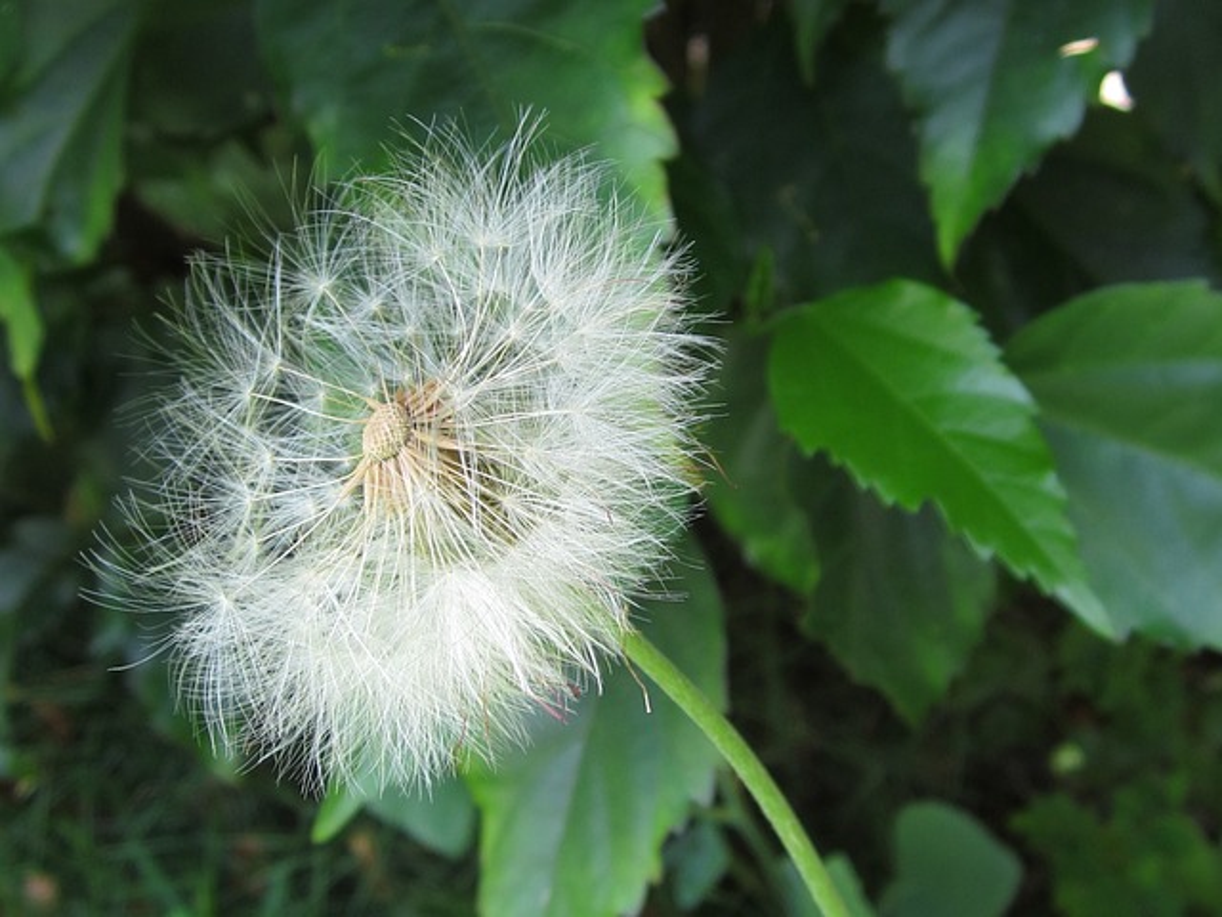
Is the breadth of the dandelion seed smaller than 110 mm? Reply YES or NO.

YES

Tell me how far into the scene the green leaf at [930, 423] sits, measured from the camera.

179 mm

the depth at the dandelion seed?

155 mm

